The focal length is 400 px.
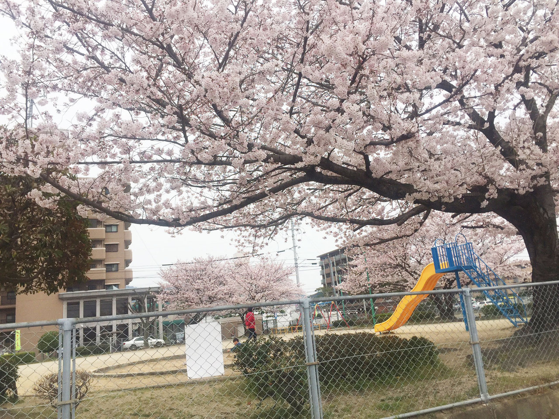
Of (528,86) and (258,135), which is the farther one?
(528,86)

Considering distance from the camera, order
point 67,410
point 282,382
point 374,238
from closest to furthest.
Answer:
point 67,410
point 282,382
point 374,238

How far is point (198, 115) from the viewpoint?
203 inches

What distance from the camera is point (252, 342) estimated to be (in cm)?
516

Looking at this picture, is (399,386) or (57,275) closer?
(399,386)

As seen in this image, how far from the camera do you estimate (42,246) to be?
691cm

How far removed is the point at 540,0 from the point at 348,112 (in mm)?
4638

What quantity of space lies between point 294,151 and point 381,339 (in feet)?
10.8

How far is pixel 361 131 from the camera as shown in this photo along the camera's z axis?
5648 mm

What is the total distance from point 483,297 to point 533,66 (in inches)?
161

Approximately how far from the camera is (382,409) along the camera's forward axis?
14.2 ft

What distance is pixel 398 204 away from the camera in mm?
9266

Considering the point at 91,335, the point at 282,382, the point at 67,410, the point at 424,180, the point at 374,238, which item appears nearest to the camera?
the point at 67,410

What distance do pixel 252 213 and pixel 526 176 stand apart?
5445mm

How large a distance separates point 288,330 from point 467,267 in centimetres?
814

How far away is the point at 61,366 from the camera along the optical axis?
7.63ft

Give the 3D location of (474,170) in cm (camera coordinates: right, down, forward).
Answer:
(329, -65, 666)

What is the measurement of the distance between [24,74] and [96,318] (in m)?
3.82

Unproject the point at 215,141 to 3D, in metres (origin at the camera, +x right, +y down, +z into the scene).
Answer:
(-0.81, -0.87, 5.03)

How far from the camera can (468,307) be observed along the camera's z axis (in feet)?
11.6

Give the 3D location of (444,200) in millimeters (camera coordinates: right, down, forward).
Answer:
(2851, -162, 6848)

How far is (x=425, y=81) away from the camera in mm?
5398
